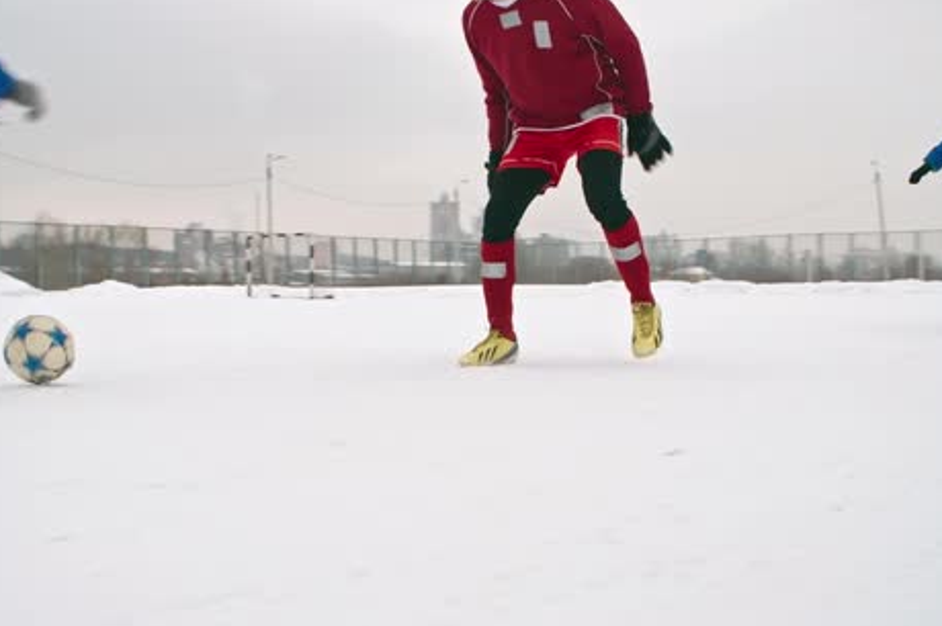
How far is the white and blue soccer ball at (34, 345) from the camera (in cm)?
329.0
